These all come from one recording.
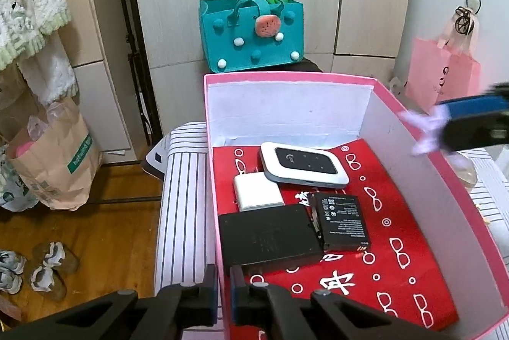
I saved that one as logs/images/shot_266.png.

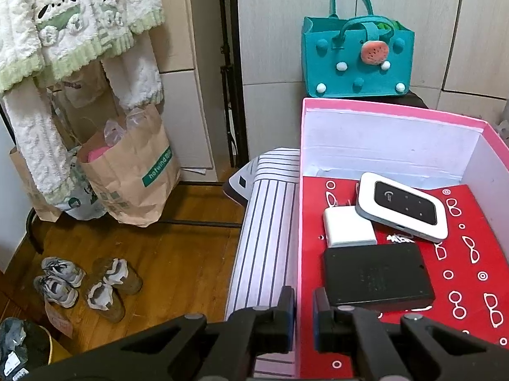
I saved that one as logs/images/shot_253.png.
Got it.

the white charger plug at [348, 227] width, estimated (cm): 4.5
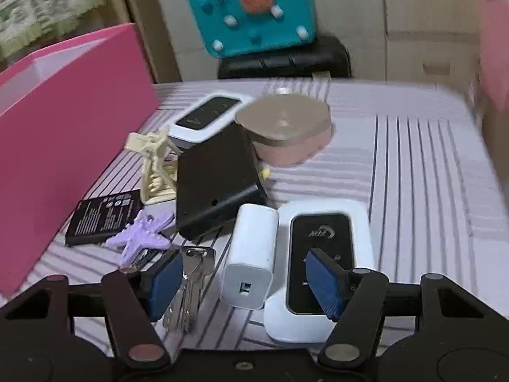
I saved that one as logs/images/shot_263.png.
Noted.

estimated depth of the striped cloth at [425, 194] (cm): 21.9
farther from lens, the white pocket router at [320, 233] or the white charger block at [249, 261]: white pocket router
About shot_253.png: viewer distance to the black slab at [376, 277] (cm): 25.2
